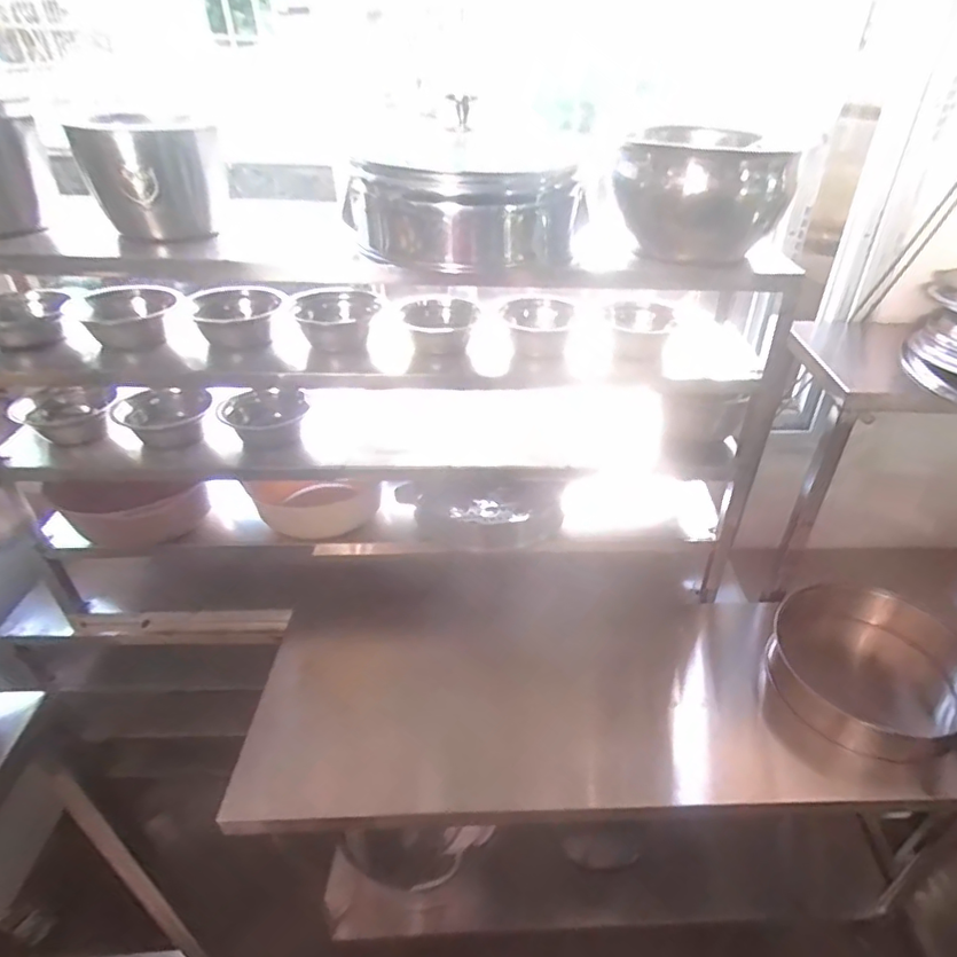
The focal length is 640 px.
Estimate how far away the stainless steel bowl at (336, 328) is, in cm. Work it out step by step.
Edges: (290, 310), (381, 310)
Actual size ≈ 14.0 cm
Size in pixels = 381 − 290 = 91 px
Depth = focal length × actual size / size in pixels = 640 × 14.0 / 91 = 98.5 cm
